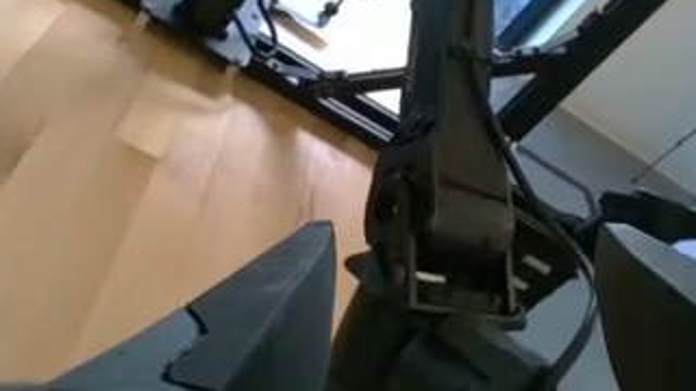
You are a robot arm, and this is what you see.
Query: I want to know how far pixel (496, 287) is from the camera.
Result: Estimated at 39.0 centimetres.
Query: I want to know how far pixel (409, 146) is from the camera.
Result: Estimated at 38.9 centimetres.
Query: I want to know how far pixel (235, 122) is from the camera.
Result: Estimated at 74.1 centimetres.
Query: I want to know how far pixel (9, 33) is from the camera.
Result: Estimated at 62.9 centimetres.
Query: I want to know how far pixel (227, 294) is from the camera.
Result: Estimated at 8.0 centimetres.
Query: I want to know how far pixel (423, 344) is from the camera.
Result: Estimated at 35.8 centimetres.
